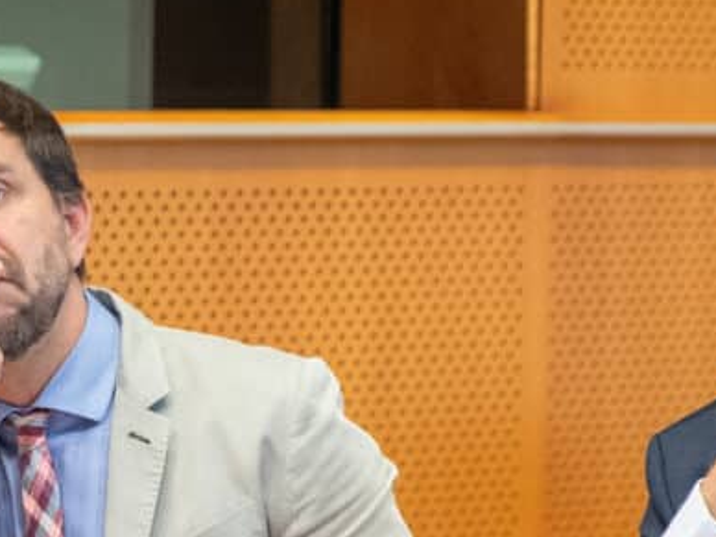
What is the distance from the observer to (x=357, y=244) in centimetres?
961

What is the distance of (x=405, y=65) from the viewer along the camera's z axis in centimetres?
1085

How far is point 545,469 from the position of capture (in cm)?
1015

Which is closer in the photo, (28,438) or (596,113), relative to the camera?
(28,438)

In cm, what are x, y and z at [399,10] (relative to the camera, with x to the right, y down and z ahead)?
(8, -51, 1087)

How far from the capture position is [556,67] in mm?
10240

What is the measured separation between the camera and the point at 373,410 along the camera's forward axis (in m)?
9.65

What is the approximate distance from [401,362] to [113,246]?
914 mm

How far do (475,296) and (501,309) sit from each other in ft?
0.31

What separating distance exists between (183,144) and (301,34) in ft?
7.19

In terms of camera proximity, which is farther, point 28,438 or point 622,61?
point 622,61

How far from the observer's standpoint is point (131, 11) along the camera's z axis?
1096cm

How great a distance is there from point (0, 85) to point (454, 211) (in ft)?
11.8

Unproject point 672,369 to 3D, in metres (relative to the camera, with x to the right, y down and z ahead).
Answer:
(0.61, 0.20, 10.60)

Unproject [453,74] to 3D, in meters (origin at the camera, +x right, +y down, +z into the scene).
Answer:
(0.18, -0.38, 10.59)

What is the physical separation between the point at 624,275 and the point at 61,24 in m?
1.25

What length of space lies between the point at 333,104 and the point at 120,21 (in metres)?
0.63

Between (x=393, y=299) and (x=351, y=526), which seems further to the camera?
(x=393, y=299)

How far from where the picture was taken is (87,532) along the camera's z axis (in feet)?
19.7

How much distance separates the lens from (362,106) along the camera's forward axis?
11.2 m

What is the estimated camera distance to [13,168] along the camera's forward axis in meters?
6.14
